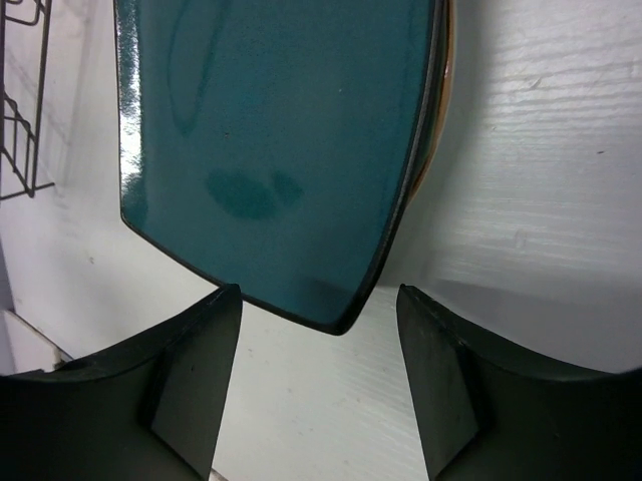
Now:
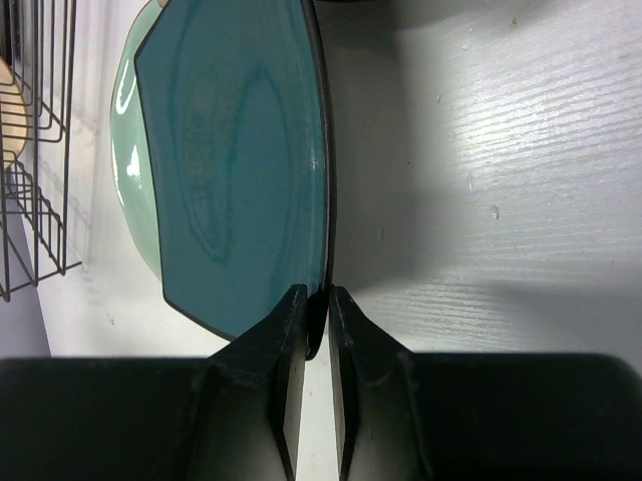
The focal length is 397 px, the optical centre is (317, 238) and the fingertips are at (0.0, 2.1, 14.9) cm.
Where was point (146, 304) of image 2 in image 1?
[135, 241]
